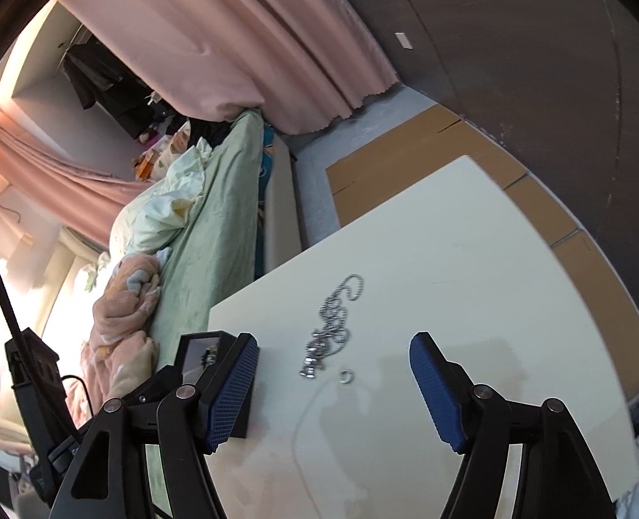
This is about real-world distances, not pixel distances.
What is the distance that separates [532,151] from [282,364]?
0.837m

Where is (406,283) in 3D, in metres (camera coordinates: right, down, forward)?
(0.080, 0.022, 0.240)

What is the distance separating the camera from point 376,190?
1035 millimetres

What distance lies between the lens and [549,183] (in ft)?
1.819

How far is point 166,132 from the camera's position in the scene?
1.716 meters

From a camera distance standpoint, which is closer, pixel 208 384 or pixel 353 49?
pixel 208 384

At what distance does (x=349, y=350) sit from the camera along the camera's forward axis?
0.793 ft

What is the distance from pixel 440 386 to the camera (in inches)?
3.00

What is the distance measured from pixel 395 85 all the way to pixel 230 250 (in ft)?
5.112

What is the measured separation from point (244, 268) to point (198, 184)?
0.562 m

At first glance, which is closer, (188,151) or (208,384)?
(208,384)

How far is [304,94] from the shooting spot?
4.415ft

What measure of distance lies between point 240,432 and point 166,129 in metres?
2.255

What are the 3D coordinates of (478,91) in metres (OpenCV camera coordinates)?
(0.512, -0.563, 0.655)

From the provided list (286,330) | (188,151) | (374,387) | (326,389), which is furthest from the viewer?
(188,151)

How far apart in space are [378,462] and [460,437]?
155mm

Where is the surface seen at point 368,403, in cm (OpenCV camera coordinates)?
(4.0, 12.0, 20.3)

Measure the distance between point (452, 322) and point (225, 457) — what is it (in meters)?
0.298

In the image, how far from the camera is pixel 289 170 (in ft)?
4.265

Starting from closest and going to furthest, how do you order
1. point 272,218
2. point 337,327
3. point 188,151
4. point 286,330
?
point 337,327, point 286,330, point 272,218, point 188,151

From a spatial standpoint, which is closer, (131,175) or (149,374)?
(149,374)

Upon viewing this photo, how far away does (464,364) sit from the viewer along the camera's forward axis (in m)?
0.172

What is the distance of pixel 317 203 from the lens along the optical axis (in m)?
1.236
